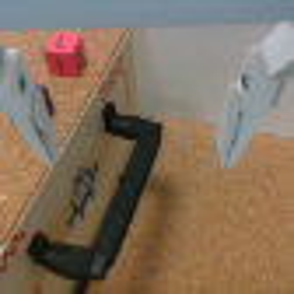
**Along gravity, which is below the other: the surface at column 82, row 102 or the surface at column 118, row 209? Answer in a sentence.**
It's the surface at column 118, row 209.

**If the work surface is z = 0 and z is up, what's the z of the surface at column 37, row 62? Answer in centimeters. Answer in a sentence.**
Its height is 22.4 cm.

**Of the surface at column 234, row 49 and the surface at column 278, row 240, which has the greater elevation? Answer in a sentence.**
It's the surface at column 234, row 49.

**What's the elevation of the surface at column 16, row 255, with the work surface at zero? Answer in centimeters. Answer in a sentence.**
It's 19.5 cm up.

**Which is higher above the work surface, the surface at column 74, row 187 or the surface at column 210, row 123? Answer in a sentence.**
It's the surface at column 74, row 187.

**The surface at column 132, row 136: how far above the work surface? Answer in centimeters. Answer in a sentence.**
It's 14.9 cm up.

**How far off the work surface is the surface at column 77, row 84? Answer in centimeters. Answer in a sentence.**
It's 22.5 cm up.

